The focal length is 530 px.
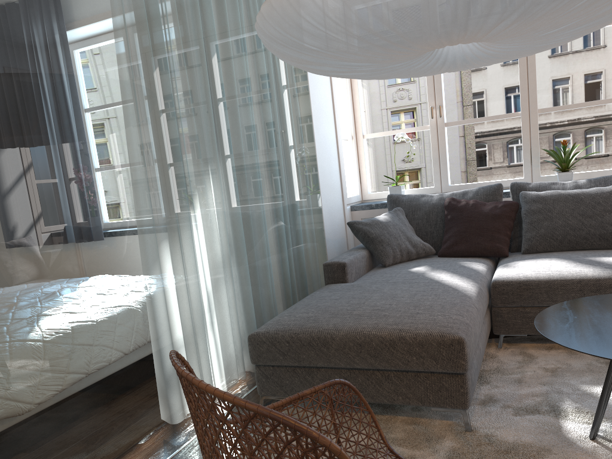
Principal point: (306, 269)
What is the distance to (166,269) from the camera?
220 cm

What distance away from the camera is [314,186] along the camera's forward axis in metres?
3.68

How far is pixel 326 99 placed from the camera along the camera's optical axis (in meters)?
3.95

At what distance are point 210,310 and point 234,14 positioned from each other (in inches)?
61.7

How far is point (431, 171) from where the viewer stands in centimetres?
5952

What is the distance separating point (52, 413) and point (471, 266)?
240 cm

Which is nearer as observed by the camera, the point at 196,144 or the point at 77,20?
the point at 77,20

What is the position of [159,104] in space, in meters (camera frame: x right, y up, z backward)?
(-0.61, 0.68, -2.20)

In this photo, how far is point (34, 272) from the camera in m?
1.63

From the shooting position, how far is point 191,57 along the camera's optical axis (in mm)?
2415

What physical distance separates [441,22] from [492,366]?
1.77 metres

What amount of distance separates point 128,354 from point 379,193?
10.1 ft

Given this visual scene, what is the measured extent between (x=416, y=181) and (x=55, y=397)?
2415 inches

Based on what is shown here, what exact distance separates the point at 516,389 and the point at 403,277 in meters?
0.90

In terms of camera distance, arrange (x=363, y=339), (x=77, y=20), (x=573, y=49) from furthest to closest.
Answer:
(x=573, y=49) > (x=363, y=339) > (x=77, y=20)

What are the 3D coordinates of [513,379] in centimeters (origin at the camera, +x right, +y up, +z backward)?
(99, -53, -252)

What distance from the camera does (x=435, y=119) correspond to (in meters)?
4.28

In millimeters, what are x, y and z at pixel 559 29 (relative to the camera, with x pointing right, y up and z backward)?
(831, 787, -1735)

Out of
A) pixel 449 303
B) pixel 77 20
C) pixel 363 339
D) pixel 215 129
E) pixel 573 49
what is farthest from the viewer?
pixel 573 49

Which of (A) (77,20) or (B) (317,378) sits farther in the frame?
(B) (317,378)

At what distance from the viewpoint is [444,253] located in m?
3.56

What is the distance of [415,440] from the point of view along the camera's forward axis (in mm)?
2079

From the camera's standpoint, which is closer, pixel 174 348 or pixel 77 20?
pixel 77 20
